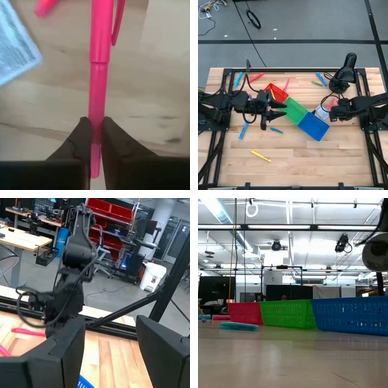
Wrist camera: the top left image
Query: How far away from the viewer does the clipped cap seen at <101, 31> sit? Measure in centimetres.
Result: 8.7 cm
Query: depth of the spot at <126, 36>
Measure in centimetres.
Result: 15.6 cm
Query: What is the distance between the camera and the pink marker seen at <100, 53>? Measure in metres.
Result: 0.090 m
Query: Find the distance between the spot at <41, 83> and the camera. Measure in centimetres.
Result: 16.0 cm
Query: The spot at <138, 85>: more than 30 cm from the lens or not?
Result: no
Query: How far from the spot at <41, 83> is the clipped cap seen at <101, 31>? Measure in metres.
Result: 0.093 m
